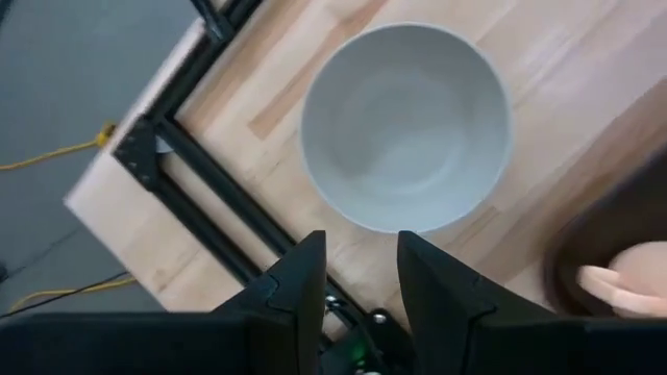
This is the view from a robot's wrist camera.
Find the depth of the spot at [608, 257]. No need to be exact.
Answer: Around 32 cm.
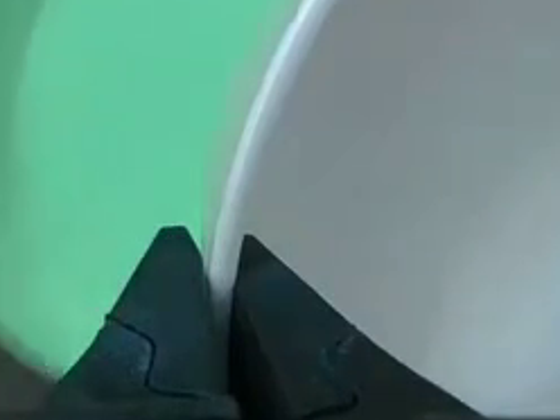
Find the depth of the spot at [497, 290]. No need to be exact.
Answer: Around 17 cm.
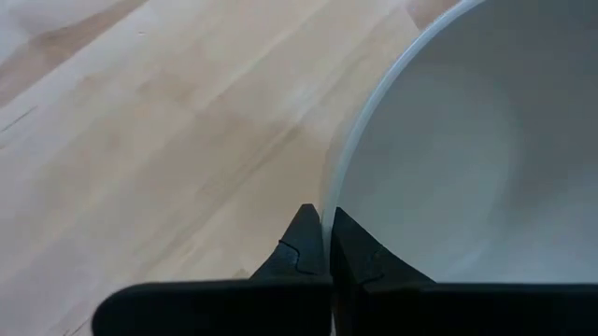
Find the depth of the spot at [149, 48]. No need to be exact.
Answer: Around 24 cm.
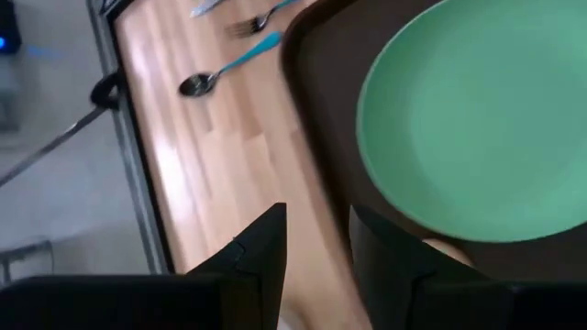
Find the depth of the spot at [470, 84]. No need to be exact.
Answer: Around 33 cm.
